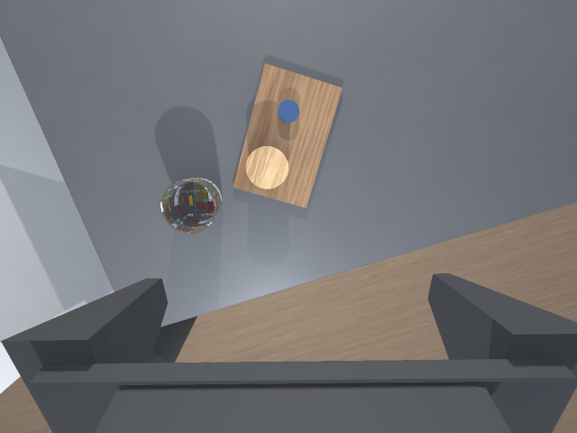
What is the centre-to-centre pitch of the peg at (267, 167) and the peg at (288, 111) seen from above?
roughly 0.078 meters
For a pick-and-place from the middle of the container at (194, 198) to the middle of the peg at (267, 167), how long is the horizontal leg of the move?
roughly 0.108 meters
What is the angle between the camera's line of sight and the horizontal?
roughly 79 deg
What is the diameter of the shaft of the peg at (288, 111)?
roughly 0.029 meters
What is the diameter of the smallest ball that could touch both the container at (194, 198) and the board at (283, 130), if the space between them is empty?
roughly 0.019 meters
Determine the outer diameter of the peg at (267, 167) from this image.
roughly 0.054 meters
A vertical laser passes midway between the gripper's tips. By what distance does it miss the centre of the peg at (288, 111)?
roughly 0.102 meters
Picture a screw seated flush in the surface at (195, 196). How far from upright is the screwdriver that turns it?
roughly 0 deg
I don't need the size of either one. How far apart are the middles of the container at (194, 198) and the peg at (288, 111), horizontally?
roughly 0.173 meters
